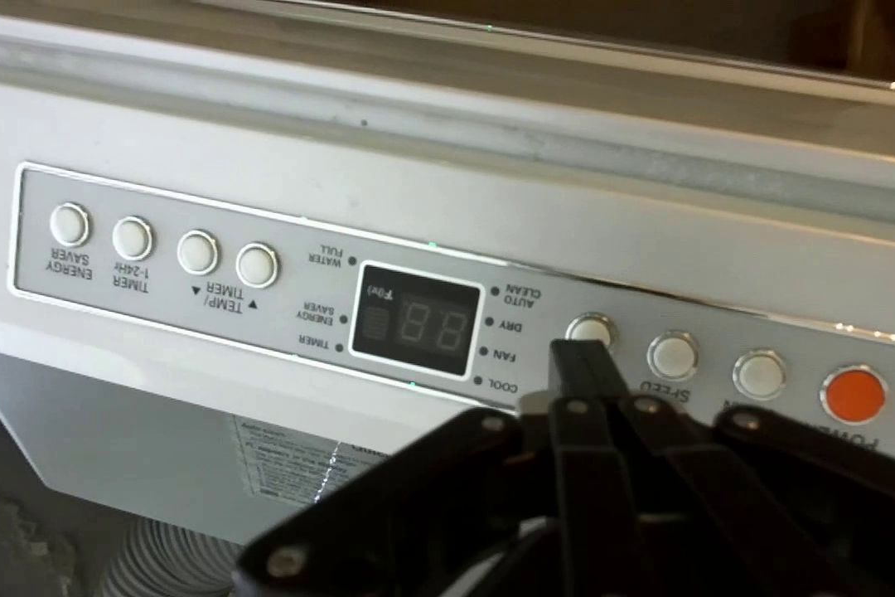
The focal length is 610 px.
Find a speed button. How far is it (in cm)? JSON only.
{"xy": [672, 356], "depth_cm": 18.8}
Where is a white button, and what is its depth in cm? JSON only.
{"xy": [761, 374], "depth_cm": 18.4}
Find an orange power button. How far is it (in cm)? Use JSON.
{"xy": [853, 395], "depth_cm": 18.1}
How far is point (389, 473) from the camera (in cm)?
10.5
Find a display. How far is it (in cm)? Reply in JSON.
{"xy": [417, 320], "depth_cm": 20.2}
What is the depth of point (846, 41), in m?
0.562
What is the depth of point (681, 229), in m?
0.184
